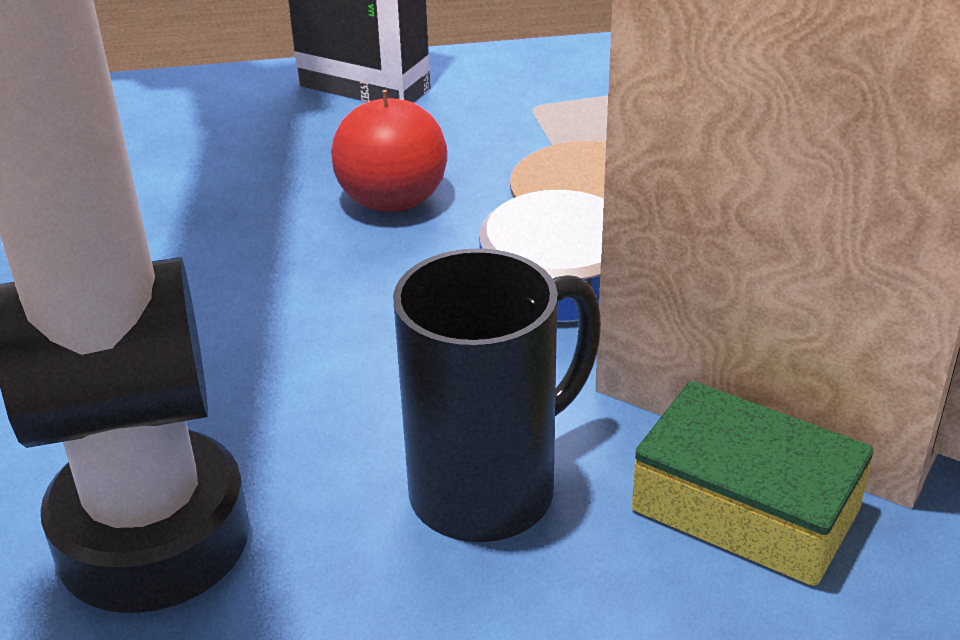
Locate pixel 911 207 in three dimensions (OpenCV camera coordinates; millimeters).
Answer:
(162, -42, 468)

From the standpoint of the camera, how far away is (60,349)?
0.442m

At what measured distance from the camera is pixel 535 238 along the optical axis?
25.86 inches

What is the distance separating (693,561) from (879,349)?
0.116 m

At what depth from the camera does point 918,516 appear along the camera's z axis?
0.540 meters

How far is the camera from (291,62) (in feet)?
3.003

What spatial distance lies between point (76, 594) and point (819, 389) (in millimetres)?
321

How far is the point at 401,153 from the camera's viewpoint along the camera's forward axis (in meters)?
0.706

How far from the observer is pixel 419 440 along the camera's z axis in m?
0.513

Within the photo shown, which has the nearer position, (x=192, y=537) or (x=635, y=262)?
(x=192, y=537)

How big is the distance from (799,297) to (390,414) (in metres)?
0.202

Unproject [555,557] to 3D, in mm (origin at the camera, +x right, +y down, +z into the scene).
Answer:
(32, 100, 526)

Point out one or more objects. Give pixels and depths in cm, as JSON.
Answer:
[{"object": "mug", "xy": [485, 387], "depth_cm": 48.2}]

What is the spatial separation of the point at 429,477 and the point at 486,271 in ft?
0.293

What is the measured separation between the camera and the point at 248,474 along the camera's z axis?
570 millimetres

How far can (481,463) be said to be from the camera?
0.506 meters

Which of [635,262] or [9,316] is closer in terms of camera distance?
[9,316]

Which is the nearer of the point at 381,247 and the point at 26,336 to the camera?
the point at 26,336
